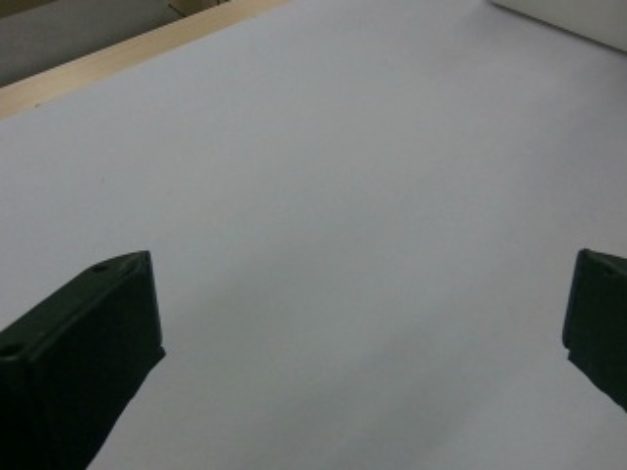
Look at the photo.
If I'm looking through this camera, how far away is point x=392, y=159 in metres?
about 0.265 m
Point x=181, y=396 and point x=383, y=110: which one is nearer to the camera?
point x=181, y=396
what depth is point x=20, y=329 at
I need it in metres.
about 0.065 m
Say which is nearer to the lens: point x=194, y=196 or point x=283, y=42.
point x=194, y=196
